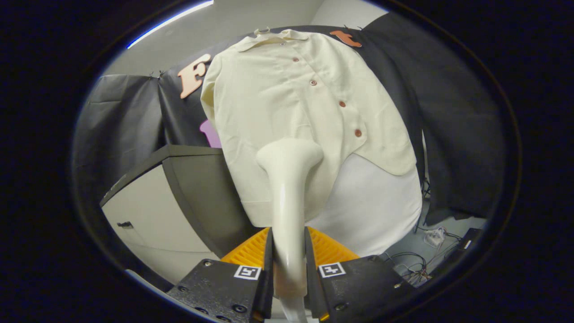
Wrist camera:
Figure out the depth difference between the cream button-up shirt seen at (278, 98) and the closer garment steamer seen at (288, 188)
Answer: about 10.8 centimetres
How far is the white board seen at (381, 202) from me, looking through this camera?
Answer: about 25.1 centimetres
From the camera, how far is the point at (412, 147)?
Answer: about 25.1 centimetres
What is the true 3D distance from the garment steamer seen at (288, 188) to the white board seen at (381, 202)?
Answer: about 22.0 centimetres
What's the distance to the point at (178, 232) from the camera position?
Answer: about 13.9 centimetres
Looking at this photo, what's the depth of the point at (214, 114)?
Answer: about 28.3 centimetres
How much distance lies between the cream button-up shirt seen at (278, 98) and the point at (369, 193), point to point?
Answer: about 27.7 centimetres
